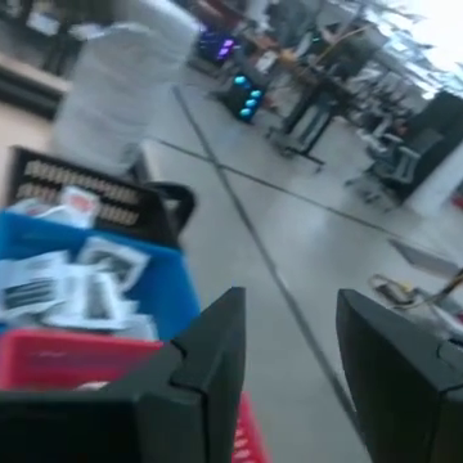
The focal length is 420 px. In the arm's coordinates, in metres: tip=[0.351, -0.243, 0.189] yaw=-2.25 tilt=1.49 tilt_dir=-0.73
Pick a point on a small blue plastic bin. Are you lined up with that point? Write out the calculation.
Small blue plastic bin: pixel (27, 237)
Spot straight below the gripper: below the image
Error right in the image ≈ -0.112 m
Error up in the image ≈ 0.188 m
Image right, in the arm's axes = (cos(yaw), sin(yaw)) = (cos(-2.25), sin(-2.25)) = (-0.628, -0.778)
Image up, in the arm's axes = (-sin(yaw), cos(yaw)) = (0.778, -0.628)
Move = error right × image right + error up × image up = -0.112 × (-0.628, -0.778) + 0.188 × (0.778, -0.628) = (0.217, -0.031) m
Goal = tip + move = (0.351, -0.243) + (0.217, -0.031) = (0.568, -0.274) m
Length of the move = √(0.217² + (-0.031)²) = 0.219 m
Lined up (within 0.02 m)? 0.219 ≥ 0.02, so no
